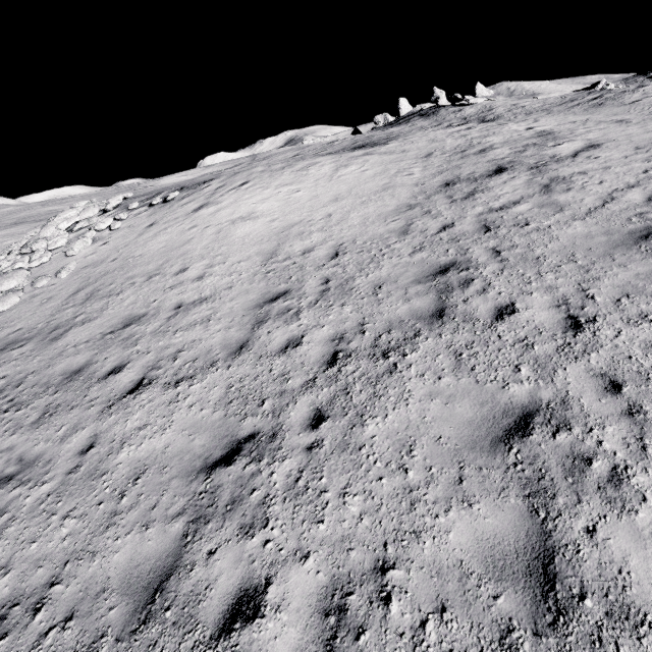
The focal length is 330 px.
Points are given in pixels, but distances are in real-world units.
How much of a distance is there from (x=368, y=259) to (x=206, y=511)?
672 centimetres

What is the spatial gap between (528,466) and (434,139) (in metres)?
20.3

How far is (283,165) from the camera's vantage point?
1631cm

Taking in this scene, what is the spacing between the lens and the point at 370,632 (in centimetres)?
305

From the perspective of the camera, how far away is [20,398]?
7344 mm

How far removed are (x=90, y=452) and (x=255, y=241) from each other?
296 inches

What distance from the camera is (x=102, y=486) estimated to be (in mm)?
5027

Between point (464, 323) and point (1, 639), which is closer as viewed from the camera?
point (1, 639)

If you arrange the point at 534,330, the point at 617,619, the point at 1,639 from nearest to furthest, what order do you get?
the point at 617,619, the point at 1,639, the point at 534,330

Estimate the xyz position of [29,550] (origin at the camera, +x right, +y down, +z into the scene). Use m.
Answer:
(-4.10, 3.10, 4.50)

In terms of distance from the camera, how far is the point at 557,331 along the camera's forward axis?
539 cm

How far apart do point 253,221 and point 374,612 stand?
1170cm

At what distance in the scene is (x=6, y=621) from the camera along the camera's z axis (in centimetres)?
385

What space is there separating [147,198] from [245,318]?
45.1ft

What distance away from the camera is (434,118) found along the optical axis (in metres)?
32.8

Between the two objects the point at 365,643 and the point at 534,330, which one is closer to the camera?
the point at 365,643

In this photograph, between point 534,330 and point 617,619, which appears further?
point 534,330

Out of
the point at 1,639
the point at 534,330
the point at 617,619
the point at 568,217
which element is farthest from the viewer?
the point at 568,217

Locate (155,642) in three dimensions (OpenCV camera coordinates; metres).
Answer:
(-1.76, 3.27, 3.37)

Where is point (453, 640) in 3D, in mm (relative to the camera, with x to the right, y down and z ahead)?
(1130, 2777, 2881)

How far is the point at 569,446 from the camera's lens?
12.9 feet

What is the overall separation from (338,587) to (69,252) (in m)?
16.0

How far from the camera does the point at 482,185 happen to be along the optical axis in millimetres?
11281
